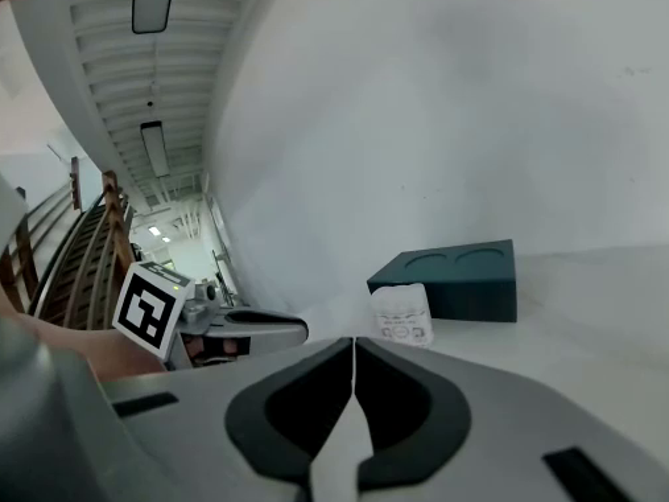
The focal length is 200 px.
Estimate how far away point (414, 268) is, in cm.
34.3
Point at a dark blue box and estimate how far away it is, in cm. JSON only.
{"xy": [455, 280], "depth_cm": 25.5}
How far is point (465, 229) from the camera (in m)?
0.431
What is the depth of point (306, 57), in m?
0.571
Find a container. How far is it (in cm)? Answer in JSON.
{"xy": [401, 313], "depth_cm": 23.5}
